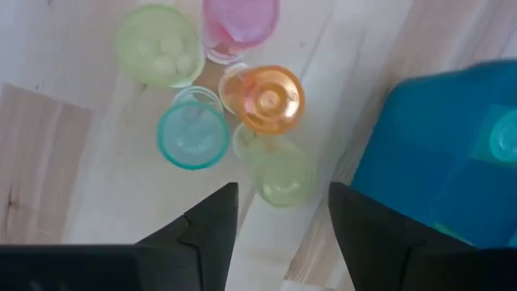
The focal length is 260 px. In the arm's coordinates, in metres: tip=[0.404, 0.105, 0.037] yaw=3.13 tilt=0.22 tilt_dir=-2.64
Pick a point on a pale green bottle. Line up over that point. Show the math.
Pale green bottle: pixel (283, 174)
Spot straight below the gripper: (285, 192)
Offset right in the picture ≈ -0.005 m
Offset up in the picture ≈ 0.013 m
Picture right, in the arm's axes = (cos(yaw), sin(yaw)) = (cos(3.13), sin(3.13)) = (-1.000, 0.012)
Picture up, in the arm's axes = (-sin(yaw), cos(yaw)) = (-0.012, -1.000)
Move = offset right × picture right + offset up × picture up = -0.005 × (-1.000, 0.012) + 0.013 × (-0.012, -1.000) = (0.005, -0.013) m
Target = tip + move = (0.404, 0.105) + (0.005, -0.013) = (0.409, 0.092) m
Distance to move = √(0.005² + (-0.013)²) = 0.014 m
Lined up before moving (within 0.02 m)? 0.014 < 0.02, so yes
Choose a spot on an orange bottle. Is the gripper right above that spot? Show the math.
Orange bottle: pixel (271, 97)
Spot straight below the gripper: (285, 192)
Offset right in the picture ≈ -0.010 m
Offset up in the picture ≈ 0.040 m
Picture right, in the arm's axes = (cos(yaw), sin(yaw)) = (cos(3.13), sin(3.13)) = (-1.000, 0.012)
Picture up, in the arm's axes = (-sin(yaw), cos(yaw)) = (-0.012, -1.000)
Move = offset right × picture right + offset up × picture up = -0.010 × (-1.000, 0.012) + 0.040 × (-0.012, -1.000) = (0.010, -0.040) m
Target = tip + move = (0.404, 0.105) + (0.010, -0.040) = (0.414, 0.065) m
Distance to move = √(0.010² + (-0.040)²) = 0.041 m
Lined up (within 0.02 m)? 0.041 ≥ 0.02, so no
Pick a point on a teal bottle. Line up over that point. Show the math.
Teal bottle: pixel (192, 133)
Spot straight below the gripper: (285, 192)
Offset right in the picture ≈ -0.034 m
Offset up in the picture ≈ 0.029 m
Picture right, in the arm's axes = (cos(yaw), sin(yaw)) = (cos(3.13), sin(3.13)) = (-1.000, 0.012)
Picture up, in the arm's axes = (-sin(yaw), cos(yaw)) = (-0.012, -1.000)
Move = offset right × picture right + offset up × picture up = -0.034 × (-1.000, 0.012) + 0.029 × (-0.012, -1.000) = (0.034, -0.029) m
Target = tip + move = (0.404, 0.105) + (0.034, -0.029) = (0.438, 0.076) m
Distance to move = √(0.034² + (-0.029)²) = 0.045 m
Lined up before moving (within 0.02 m)? 0.045 ≥ 0.02, so no
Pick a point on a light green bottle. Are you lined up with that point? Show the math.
Light green bottle: pixel (157, 44)
Spot straight below the gripper: (285, 192)
Offset right in the picture ≈ -0.043 m
Offset up in the picture ≈ 0.054 m
Picture right, in the arm's axes = (cos(yaw), sin(yaw)) = (cos(3.13), sin(3.13)) = (-1.000, 0.012)
Picture up, in the arm's axes = (-sin(yaw), cos(yaw)) = (-0.012, -1.000)
Move = offset right × picture right + offset up × picture up = -0.043 × (-1.000, 0.012) + 0.054 × (-0.012, -1.000) = (0.042, -0.055) m
Target = tip + move = (0.404, 0.105) + (0.042, -0.055) = (0.446, 0.050) m
Distance to move = √(0.042² + (-0.055)²) = 0.069 m
Lined up (within 0.02 m)? 0.069 ≥ 0.02, so no
